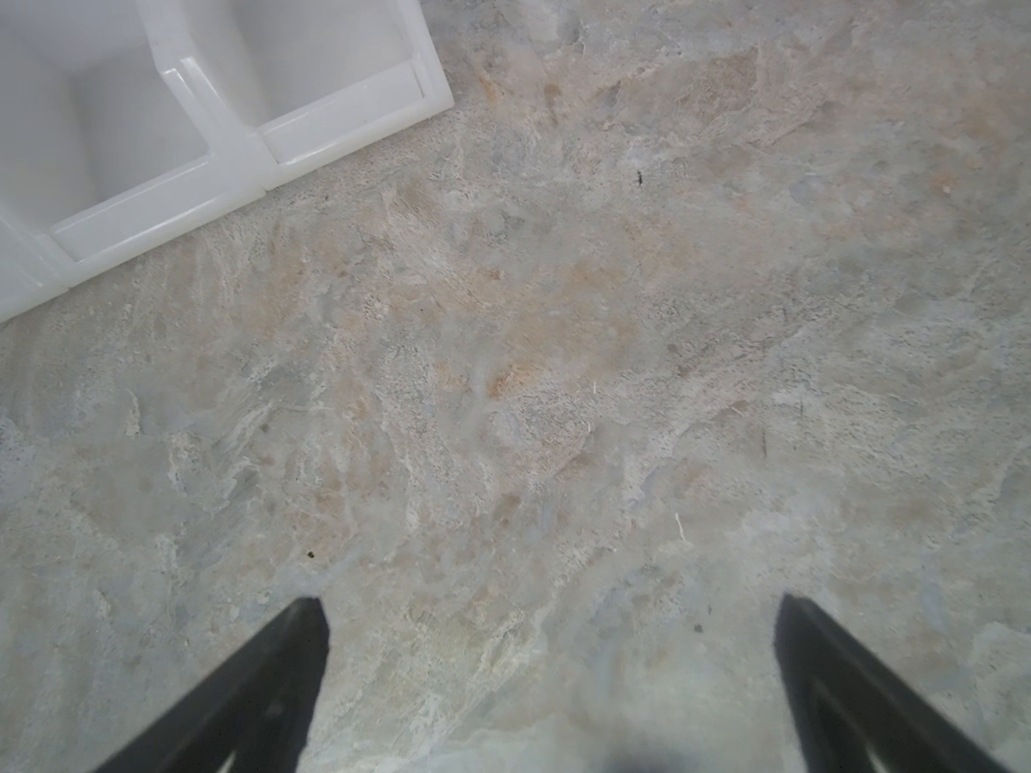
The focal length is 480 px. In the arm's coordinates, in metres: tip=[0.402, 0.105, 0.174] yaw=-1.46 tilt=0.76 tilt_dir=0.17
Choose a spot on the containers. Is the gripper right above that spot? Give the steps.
Containers: pixel (146, 211)
Going straight down, the gripper lands at: (579, 552)
Gap right in the image: about -0.259 m
Gap up in the image: about 0.176 m
Image right, in the arm's axes = (cos(yaw), sin(yaw)) = (cos(-1.46), sin(-1.46)) = (0.111, -0.994)
Image up, in the arm's axes = (-sin(yaw), cos(yaw)) = (0.994, 0.111)
Move = gap right * image right + gap up * image up = -0.259 * (0.111, -0.994) + 0.176 * (0.994, 0.111) = (0.146, 0.277) m
Target = tip + move = (0.402, 0.105) + (0.146, 0.277) = (0.548, 0.382) m
Length of the move = sqrt(0.146^2 + 0.277^2) = 0.313 m
Lined up (within 0.02 m)? 0.313 >= 0.02, so no
